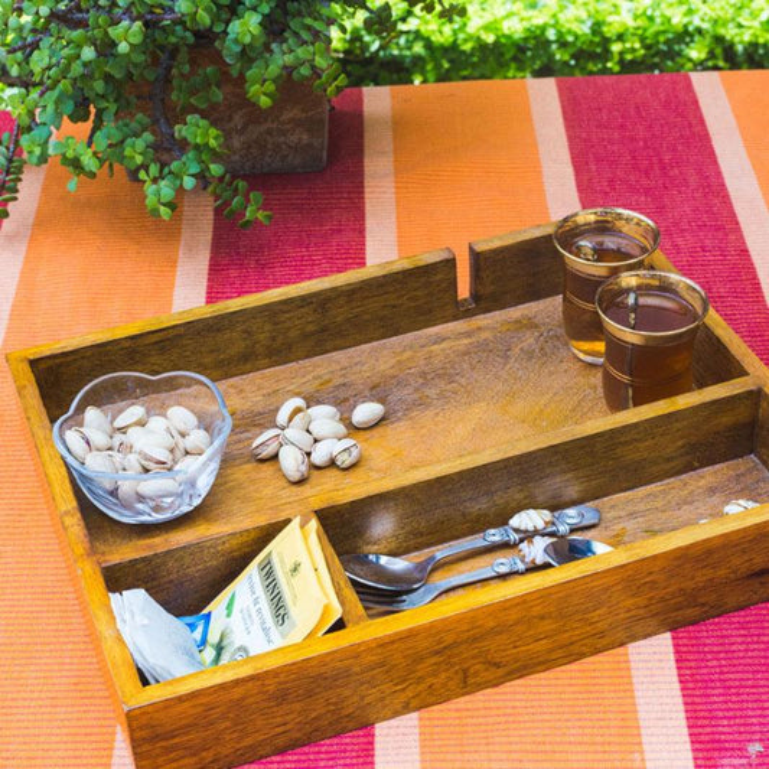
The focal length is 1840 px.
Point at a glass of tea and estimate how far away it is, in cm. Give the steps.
Pixel: (595, 264)
Opposite edges: (572, 349), (616, 208)
Apparent span = √((616 - 572)² + (349 - 208)²) = 148 px
True span ≈ 8.9 cm
Distance from the camera = focal length × true span / apparent span = 1840 × 8.9 / 148 = 110.6 cm
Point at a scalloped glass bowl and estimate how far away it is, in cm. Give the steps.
Pixel: (155, 404)
Opposite edges: (95, 505), (205, 377)
Apparent span = √((205 - 95)² + (505 - 377)²) = 169 px
True span ≈ 9.5 cm
Distance from the camera = focal length × true span / apparent span = 1840 × 9.5 / 169 = 103.4 cm
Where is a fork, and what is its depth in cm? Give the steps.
Pixel: (439, 586)
Opposite edges: (364, 605), (537, 564)
Apparent span = √((537 - 364)² + (605 - 564)²) = 178 px
True span ≈ 9.2 cm
Distance from the camera = focal length × true span / apparent span = 1840 × 9.2 / 178 = 95.1 cm
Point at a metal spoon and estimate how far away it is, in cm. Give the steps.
Pixel: (488, 540)
Opposite edges: (349, 577), (598, 514)
Apparent span = √((598 - 349)² + (577 - 514)²) = 257 px
True span ≈ 13.4 cm
Distance from the camera = focal length × true span / apparent span = 1840 × 13.4 / 257 = 95.9 cm
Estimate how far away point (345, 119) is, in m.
1.38
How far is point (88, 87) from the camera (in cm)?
115.4
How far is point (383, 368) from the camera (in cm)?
110.3
